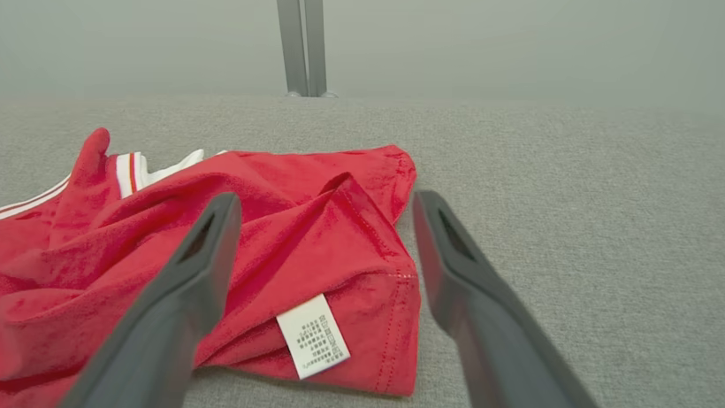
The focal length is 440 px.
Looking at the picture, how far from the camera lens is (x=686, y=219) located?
0.335 metres

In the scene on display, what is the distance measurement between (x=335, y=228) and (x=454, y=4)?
566mm

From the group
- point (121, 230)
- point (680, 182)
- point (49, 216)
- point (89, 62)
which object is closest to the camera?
point (121, 230)

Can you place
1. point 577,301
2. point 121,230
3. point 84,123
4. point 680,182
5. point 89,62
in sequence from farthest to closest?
1. point 89,62
2. point 84,123
3. point 680,182
4. point 577,301
5. point 121,230

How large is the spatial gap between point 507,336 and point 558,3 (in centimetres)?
73.5

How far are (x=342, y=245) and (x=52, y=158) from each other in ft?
1.064

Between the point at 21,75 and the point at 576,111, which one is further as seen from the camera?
the point at 21,75

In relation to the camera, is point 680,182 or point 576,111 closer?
point 680,182

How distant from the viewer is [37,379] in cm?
20.6

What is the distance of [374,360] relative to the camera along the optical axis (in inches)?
8.67

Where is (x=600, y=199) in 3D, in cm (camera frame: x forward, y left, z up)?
(34.8, -17.7, 0.4)

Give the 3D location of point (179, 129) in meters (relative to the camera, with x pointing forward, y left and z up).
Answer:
(0.429, 0.188, 0.076)

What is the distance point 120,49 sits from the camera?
2.565ft

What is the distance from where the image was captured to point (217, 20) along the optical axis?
734 millimetres

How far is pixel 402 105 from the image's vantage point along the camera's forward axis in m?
0.477

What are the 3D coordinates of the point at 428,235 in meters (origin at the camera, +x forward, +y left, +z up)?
(0.099, -0.014, -0.007)

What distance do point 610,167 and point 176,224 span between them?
343 millimetres

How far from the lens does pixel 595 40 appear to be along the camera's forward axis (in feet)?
2.310

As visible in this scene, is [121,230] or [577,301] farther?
[577,301]

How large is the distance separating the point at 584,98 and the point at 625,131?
1.200 ft

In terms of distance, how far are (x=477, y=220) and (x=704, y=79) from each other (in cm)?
64.5

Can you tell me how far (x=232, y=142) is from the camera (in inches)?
15.79

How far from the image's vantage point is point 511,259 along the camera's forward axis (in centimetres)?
29.5
